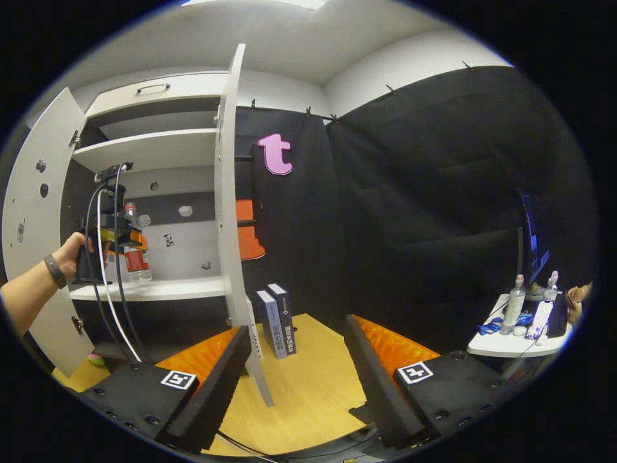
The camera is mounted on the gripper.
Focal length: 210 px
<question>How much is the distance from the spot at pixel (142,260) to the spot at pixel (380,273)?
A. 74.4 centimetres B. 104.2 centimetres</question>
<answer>B</answer>
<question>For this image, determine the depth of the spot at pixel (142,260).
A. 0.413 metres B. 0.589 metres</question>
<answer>A</answer>
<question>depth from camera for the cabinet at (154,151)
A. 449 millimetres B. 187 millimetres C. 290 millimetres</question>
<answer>A</answer>
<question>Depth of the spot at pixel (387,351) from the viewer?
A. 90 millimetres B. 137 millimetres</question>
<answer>A</answer>
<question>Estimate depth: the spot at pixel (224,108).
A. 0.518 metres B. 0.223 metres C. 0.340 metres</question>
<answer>B</answer>
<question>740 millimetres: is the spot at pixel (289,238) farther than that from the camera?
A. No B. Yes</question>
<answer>B</answer>
